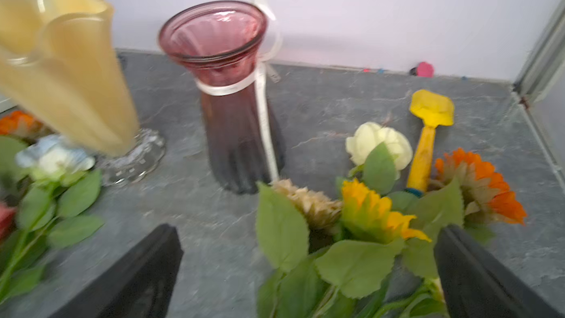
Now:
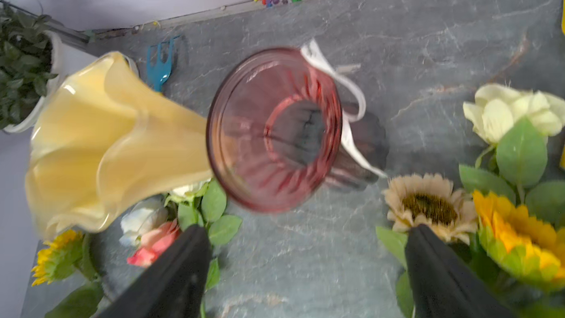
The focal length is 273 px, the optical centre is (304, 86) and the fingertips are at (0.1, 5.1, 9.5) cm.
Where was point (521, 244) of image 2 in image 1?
[368, 196]
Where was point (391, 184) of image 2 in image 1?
[280, 182]
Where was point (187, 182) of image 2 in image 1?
[78, 138]
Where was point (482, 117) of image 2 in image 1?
[356, 142]
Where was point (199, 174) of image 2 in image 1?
[100, 129]
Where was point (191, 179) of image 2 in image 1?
[88, 130]
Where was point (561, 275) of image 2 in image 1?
[393, 225]
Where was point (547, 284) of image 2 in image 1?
[384, 231]
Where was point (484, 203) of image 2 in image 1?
[347, 184]
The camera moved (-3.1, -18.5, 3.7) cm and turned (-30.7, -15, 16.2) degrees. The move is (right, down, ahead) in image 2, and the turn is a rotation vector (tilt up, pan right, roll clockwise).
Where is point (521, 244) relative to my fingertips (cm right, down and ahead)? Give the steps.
Same point in image 1: (368, 196)
Lens distortion: small
Without the rotation = (368, 196) rotated by (30.7, 15, -16.2) degrees = (455, 14)
Parallax in y = 14 - 244 = -230 px
Pixels from centre = 14 - 86 = -72 px
Depth = (focal length * move down - pixels from centre * move ahead) / parallax = (273 * (-18.5) - (-72) * 3.7) / (-230) = (-5050.5 - (-266.4)) / (-230) = -4784.1 / (-230) = 20.8 cm
Right of the camera ≈ 16.5 cm
Down from the camera ≈ 11.2 cm
From the fingertips = (right, down, depth) - fingertips = (16.5, 11.2, 20.8) - (0.1, 5.1, 9.5) = (16.4, 6.1, 11.3) cm
Is that point where the fingertips would close? no
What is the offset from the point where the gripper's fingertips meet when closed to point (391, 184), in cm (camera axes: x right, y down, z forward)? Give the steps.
Same point in image 1: (280, 182)
Lens distortion: small
Without the rotation = (280, 182) rotated by (30.7, 15, -16.2) degrees = (359, 25)
Parallax in y = 25 - 184 = -159 px
Pixels from centre = 25 - 86 = -61 px
Depth = (focal length * move down - pixels from centre * move ahead) / parallax = (273 * (-18.5) - (-61) * 3.7) / (-159) = (-5050.5 - (-225.7)) / (-159) = -4824.8 / (-159) = 30.3 cm
Right of the camera ≈ 9.6 cm
Down from the camera ≈ 10.1 cm
From the fingertips = (right, down, depth) - fingertips = (9.6, 10.1, 30.3) - (0.1, 5.1, 9.5) = (9.5, 5.0, 20.8) cm
Is that point where the fingertips would close? no
